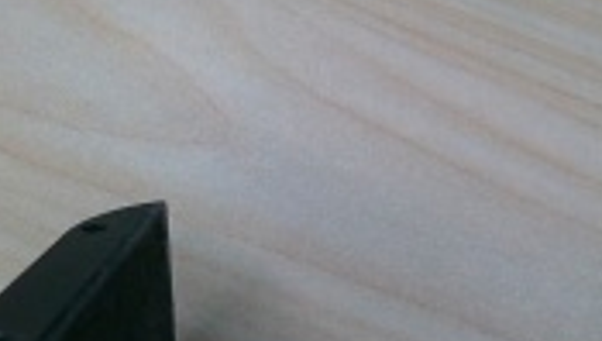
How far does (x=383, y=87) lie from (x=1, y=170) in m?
0.063

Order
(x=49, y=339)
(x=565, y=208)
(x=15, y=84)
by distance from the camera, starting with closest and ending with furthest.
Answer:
(x=49, y=339) < (x=565, y=208) < (x=15, y=84)

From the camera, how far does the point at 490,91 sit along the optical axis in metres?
0.124

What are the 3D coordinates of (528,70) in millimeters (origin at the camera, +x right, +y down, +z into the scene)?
(39, -17, 126)

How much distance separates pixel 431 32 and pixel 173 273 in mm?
61

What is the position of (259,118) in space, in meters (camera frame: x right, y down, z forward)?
(-0.006, -0.008, 0.125)

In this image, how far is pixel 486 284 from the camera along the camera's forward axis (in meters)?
0.106

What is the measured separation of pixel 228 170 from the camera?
0.392ft

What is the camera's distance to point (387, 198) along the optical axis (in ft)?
0.376

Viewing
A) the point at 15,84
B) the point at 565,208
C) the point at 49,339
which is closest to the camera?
the point at 49,339

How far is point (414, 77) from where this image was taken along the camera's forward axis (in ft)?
0.415

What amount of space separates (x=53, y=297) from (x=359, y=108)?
2.66 inches

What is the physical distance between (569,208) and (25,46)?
3.79 inches

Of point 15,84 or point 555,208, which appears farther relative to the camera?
point 15,84

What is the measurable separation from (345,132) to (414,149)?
1.2cm

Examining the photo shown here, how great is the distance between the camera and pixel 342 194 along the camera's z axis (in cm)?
11.6

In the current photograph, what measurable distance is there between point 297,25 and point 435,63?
26mm

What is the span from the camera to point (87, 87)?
0.427 feet

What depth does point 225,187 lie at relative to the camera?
4.64 inches

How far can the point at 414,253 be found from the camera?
0.359ft

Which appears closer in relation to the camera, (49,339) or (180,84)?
(49,339)

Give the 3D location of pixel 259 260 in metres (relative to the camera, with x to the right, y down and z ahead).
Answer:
(-0.006, 0.013, 0.111)
